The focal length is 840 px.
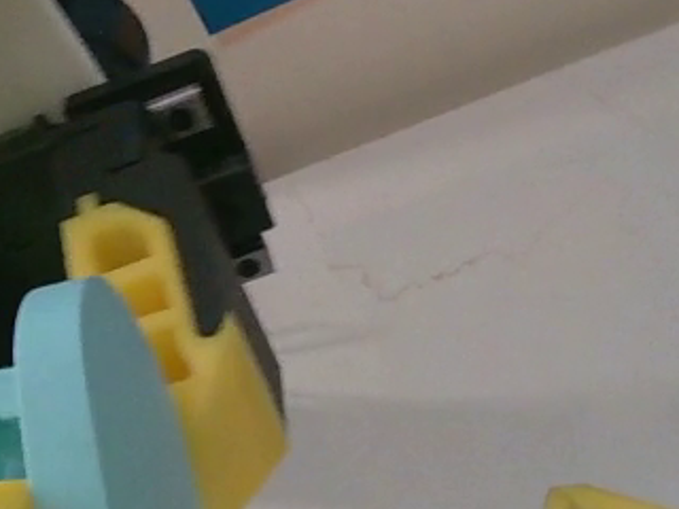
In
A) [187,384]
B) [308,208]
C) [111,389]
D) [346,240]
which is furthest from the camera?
[308,208]

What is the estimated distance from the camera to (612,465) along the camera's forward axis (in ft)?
1.439

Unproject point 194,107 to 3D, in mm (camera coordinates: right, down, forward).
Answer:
(-32, -32, 178)

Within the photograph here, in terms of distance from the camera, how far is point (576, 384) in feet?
1.581

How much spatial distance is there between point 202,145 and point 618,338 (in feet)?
1.221

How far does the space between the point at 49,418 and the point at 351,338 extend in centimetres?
49.4

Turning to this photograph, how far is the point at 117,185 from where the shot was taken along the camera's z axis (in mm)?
155

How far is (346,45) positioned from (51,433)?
0.695 meters

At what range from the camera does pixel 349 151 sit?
75.1 cm

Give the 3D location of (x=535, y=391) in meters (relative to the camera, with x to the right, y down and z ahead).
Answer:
(0.112, 0.078, 0.490)

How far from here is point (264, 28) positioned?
733 millimetres

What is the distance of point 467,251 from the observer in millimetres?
597

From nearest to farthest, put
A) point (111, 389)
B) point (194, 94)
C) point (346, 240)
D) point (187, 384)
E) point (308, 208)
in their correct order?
point (111, 389) < point (187, 384) < point (194, 94) < point (346, 240) < point (308, 208)

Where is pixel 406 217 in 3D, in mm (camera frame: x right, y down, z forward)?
(51, -29, 652)

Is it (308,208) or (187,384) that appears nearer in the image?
(187,384)

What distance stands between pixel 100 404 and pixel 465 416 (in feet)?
1.388

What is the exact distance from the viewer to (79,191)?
157mm

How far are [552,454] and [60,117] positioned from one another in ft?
1.159

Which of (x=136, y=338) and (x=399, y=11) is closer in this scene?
(x=136, y=338)

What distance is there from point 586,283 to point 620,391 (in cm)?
8.6

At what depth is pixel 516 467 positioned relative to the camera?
0.459 metres

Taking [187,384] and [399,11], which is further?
[399,11]

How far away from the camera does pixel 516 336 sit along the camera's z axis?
524mm
